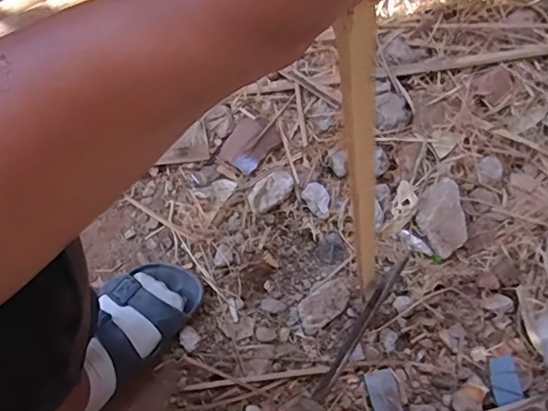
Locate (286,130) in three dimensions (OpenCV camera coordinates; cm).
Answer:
(1.8, -11.2, 76.5)

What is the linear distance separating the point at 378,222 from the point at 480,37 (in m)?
0.369

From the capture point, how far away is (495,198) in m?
0.763

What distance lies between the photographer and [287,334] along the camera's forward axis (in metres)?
0.691

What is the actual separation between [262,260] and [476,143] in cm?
36.2

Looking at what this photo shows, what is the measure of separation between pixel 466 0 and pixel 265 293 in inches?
23.32

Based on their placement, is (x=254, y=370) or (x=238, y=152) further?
(x=238, y=152)

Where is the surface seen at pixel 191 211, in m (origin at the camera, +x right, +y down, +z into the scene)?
(-0.118, 0.009, 0.722)

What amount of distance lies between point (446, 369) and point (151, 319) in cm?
39.9

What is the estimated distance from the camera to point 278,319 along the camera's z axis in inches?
27.36

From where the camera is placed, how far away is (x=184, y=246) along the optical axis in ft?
2.351

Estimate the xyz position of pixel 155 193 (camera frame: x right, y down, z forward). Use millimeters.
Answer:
(-175, -18, 745)

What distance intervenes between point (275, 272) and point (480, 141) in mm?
363

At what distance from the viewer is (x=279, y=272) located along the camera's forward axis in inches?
29.23

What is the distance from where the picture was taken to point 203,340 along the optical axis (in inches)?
26.65

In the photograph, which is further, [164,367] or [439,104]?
[439,104]

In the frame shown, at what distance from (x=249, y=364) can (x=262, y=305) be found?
8.0 centimetres

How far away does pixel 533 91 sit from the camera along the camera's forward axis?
830 millimetres

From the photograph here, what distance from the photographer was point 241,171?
749 millimetres

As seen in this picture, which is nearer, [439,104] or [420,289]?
[420,289]

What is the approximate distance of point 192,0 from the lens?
17.1 cm
